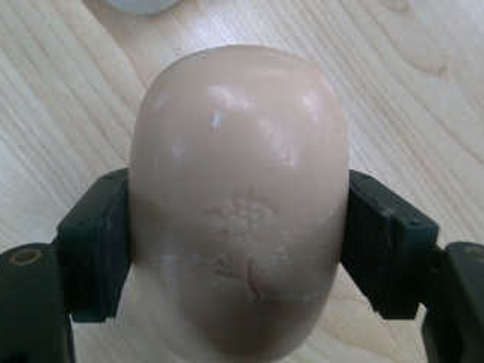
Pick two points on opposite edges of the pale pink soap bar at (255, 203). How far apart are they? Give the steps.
True size ≈ 5.5 cm
Opposite edges: (129, 203), (345, 203)
Size in the image = 345 - 129 = 216 px
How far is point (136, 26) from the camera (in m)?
0.140
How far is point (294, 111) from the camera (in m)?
0.073
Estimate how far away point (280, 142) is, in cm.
7.2
